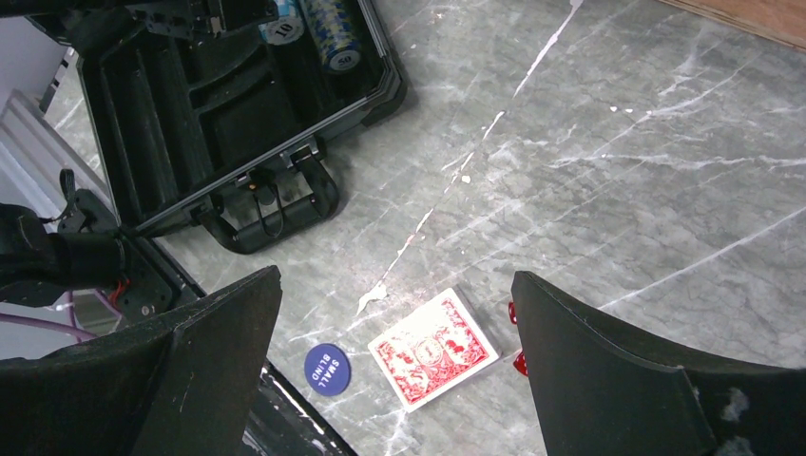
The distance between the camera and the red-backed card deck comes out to thirty-three centimetres.
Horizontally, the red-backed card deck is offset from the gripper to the right.
